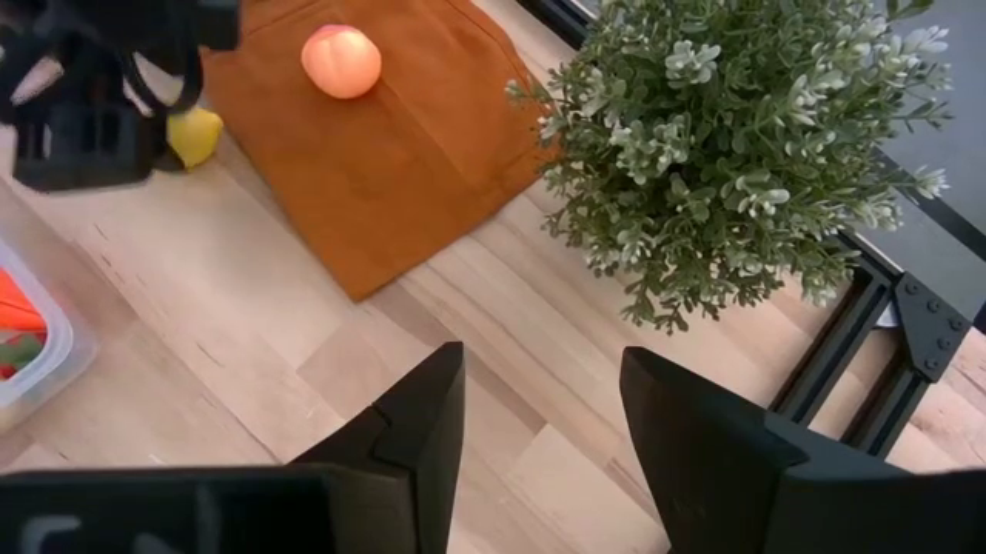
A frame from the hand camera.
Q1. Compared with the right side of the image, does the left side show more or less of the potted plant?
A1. Less

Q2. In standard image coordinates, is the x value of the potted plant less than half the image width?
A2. No

